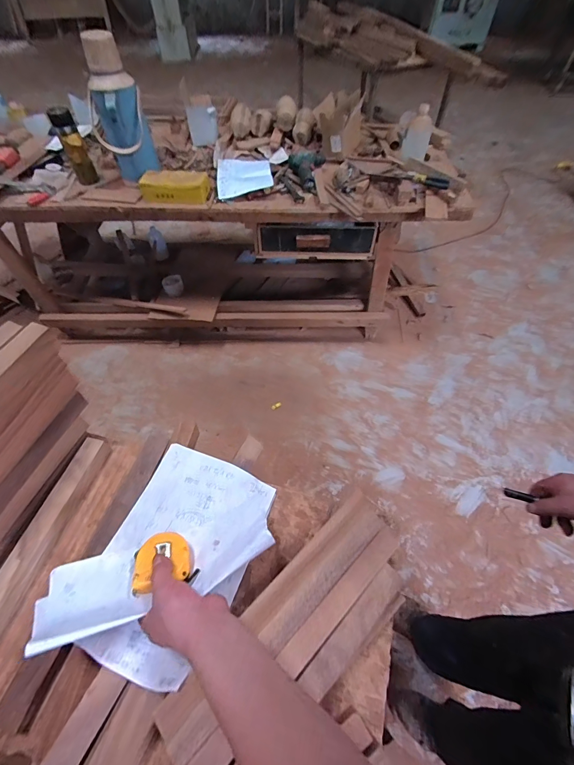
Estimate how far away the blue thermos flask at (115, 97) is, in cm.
120.2
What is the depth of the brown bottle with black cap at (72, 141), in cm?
128.3
